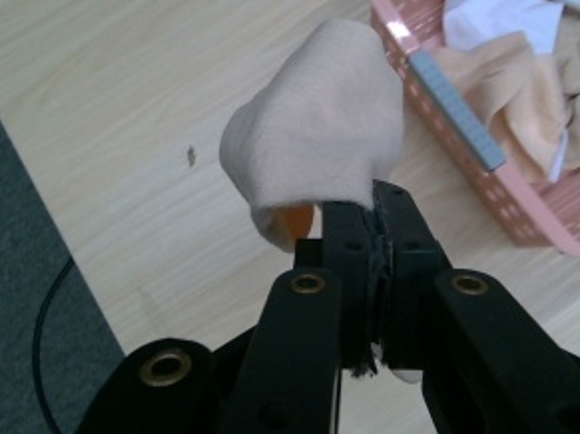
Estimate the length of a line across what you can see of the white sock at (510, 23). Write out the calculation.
True span ≈ 7.9 cm
Opposite edges: (445, 9), (554, 33)
Span in pixels = √((554 − 445)² + (33 − 9)²) = 112 px
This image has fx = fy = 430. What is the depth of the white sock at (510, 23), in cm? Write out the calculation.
Distance from the camera = focal length × true span / span in pixels = 430 × 7.9 / 112 = 30.3 cm
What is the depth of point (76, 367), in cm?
88.3
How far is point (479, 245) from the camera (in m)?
0.30
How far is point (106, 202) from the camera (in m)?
0.32
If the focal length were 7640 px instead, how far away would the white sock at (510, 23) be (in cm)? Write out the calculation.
Distance from the camera = focal length × true span / span in pixels = 7640 × 7.9 / 112 = 538.9 cm
